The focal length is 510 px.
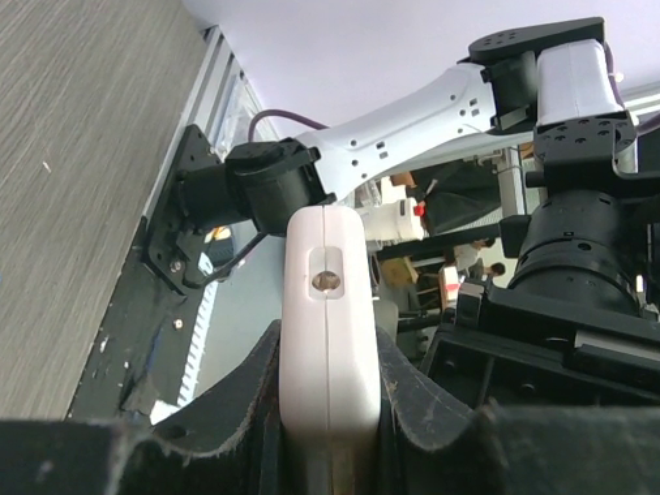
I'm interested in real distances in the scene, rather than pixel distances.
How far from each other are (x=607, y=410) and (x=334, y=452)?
53 mm

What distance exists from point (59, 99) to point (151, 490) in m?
0.431

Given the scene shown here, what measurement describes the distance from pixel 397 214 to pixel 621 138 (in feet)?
2.558

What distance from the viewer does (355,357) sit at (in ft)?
0.268

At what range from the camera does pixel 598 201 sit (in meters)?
0.263

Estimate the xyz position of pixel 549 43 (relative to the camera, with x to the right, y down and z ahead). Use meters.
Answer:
(0.203, -0.188, 0.471)

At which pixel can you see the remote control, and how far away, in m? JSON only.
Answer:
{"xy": [330, 276], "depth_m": 0.094}

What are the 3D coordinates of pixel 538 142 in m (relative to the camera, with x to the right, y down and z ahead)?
(0.128, -0.064, 0.313)

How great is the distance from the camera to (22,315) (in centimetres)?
33.0

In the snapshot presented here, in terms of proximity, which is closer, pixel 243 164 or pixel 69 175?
pixel 69 175

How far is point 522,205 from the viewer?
1064 millimetres

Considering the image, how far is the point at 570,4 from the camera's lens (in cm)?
67.1

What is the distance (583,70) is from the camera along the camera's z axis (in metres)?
0.414

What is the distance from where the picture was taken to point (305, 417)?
7.8 cm

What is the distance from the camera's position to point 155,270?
466 millimetres

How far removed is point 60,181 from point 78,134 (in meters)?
0.050

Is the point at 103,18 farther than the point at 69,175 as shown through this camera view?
Yes

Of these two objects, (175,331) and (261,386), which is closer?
(261,386)
